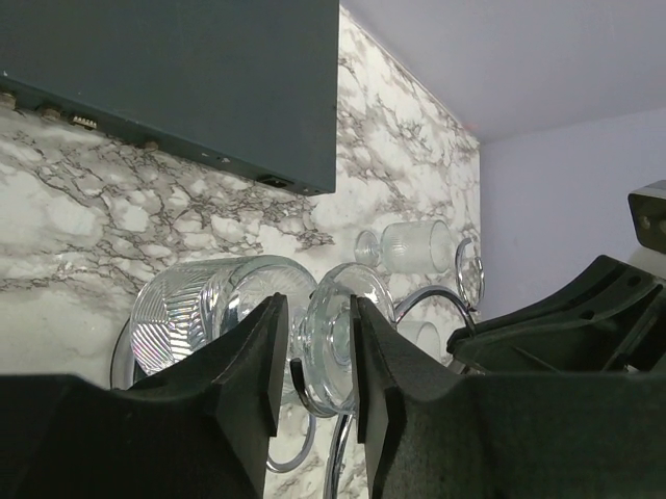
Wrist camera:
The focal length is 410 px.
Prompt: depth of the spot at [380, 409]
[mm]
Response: 65 mm.

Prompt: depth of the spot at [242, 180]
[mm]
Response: 413 mm.

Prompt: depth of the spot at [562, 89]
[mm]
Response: 769 mm.

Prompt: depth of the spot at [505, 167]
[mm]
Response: 990 mm.

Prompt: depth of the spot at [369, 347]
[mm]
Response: 96 mm.

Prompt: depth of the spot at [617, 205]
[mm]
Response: 840 mm.

